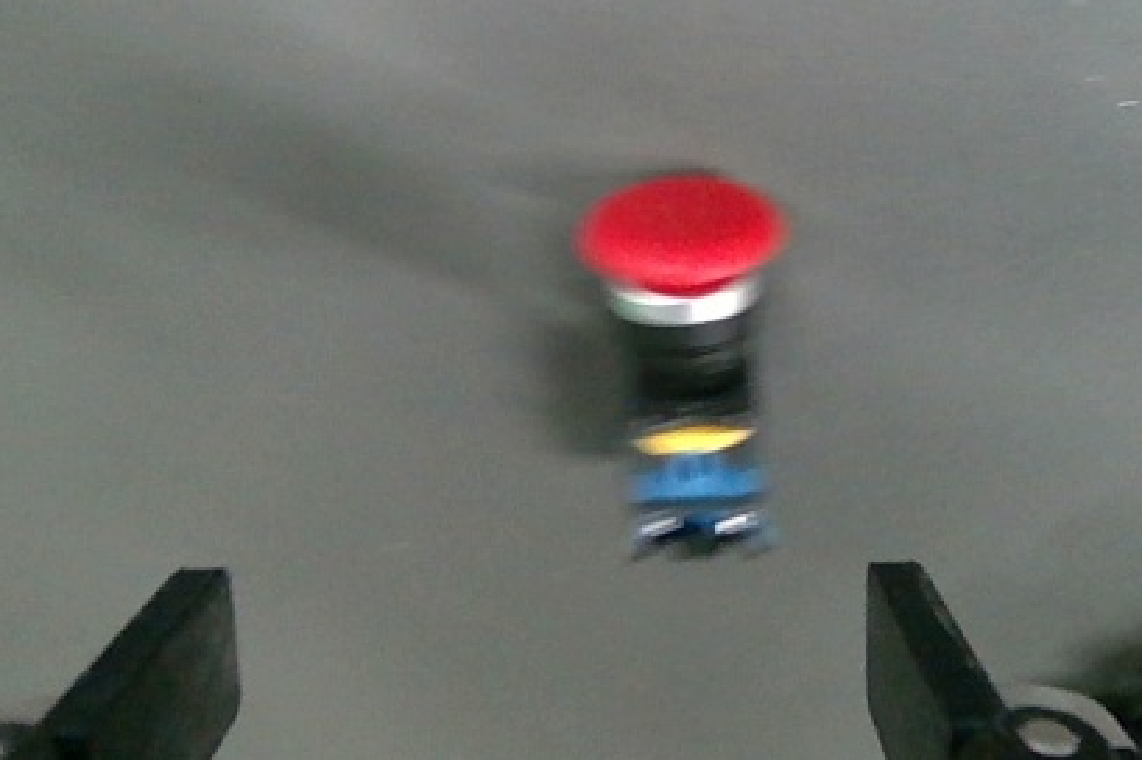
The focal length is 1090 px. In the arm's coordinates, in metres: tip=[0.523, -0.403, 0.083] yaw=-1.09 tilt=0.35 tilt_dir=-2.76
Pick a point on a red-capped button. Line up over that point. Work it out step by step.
Red-capped button: pixel (685, 236)
Spot straight below the gripper: (590, 329)
Error right in the picture ≈ 0.021 m
Error up in the picture ≈ 0.035 m
Picture right, in the arm's axes = (cos(yaw), sin(yaw)) = (cos(-1.09), sin(-1.09)) = (0.462, -0.887)
Picture up, in the arm's axes = (-sin(yaw), cos(yaw)) = (0.887, 0.462)
Move = error right × picture right + error up × picture up = 0.021 × (0.462, -0.887) + 0.035 × (0.887, 0.462) = (0.041, -0.002) m
Target = tip + move = (0.523, -0.403) + (0.041, -0.002) = (0.564, -0.405) m
Distance to move = √(0.041² + (-0.002)²) = 0.041 m
Lined up before moving (within 0.02 m)? 0.041 ≥ 0.02, so no
